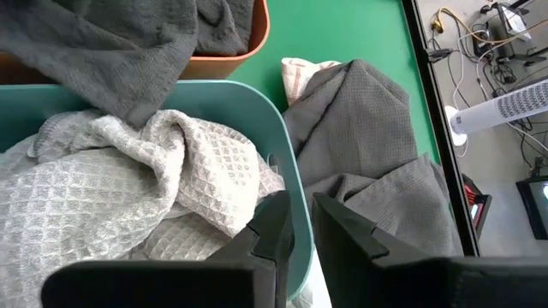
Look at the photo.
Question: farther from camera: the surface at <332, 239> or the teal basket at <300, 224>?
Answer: The teal basket at <300, 224>.

